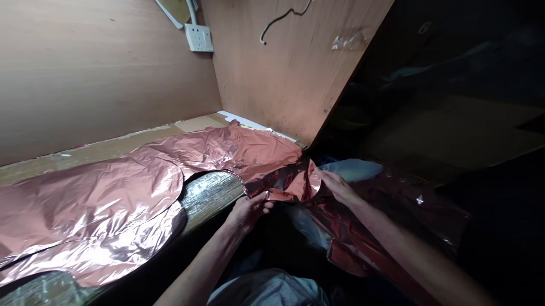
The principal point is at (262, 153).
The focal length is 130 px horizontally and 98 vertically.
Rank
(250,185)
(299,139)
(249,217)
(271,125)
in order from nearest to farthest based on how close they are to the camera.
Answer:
(249,217) < (250,185) < (299,139) < (271,125)

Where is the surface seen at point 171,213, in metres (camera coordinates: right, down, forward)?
(-0.207, 0.181, 0.306)

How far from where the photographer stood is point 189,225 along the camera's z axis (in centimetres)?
29.9

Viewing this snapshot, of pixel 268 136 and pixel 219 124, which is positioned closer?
pixel 268 136

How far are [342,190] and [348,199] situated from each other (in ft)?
0.093

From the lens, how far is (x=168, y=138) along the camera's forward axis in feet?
1.747

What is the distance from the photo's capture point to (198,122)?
657mm

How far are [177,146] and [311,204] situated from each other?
0.523 meters

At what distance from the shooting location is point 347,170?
0.457m

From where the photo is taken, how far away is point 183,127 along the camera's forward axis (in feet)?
2.022

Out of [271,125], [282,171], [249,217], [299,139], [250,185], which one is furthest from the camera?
[271,125]

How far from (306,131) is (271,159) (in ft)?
0.658

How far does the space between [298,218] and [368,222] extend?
0.155 metres

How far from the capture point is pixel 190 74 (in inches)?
22.41

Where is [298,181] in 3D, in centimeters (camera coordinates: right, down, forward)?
(10.1, 10.5, 38.1)

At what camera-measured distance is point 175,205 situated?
32.1 centimetres

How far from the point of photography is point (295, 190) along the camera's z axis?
34.8cm

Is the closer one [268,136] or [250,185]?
[250,185]

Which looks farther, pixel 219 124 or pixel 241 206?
pixel 219 124

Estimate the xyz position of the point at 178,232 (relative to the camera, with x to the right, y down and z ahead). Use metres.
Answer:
(-0.177, 0.219, 0.281)

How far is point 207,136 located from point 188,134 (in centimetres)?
7.8

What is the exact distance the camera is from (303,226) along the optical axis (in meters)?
0.349

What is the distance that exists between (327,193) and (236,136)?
43.0cm
